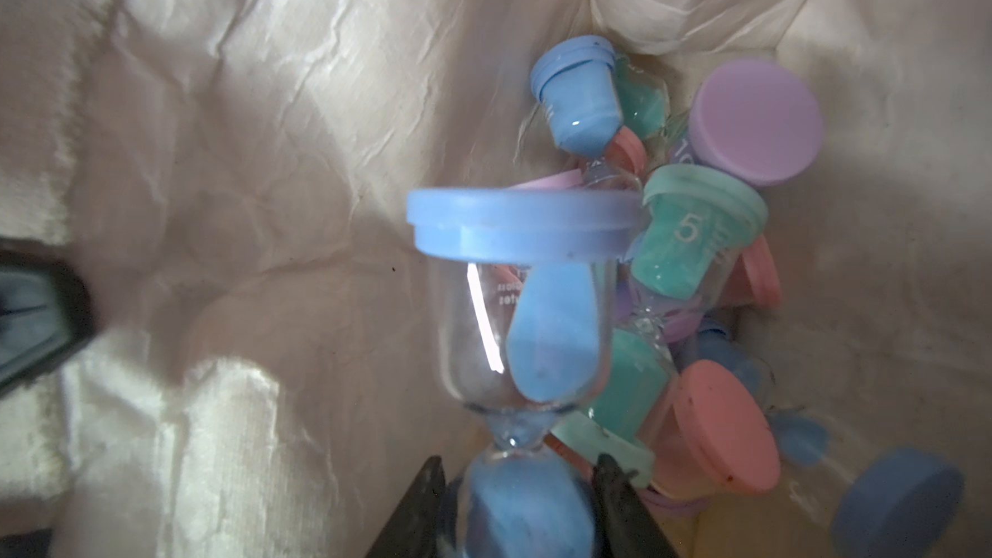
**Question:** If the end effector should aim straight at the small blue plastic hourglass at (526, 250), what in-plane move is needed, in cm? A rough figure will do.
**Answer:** 0 cm to the right, 6 cm up.

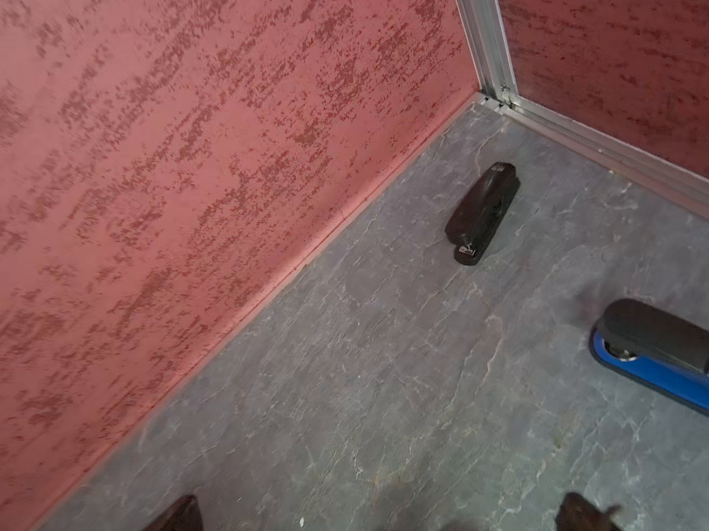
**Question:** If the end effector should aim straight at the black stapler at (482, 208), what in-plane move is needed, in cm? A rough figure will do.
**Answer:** 11 cm to the right, 1 cm up.

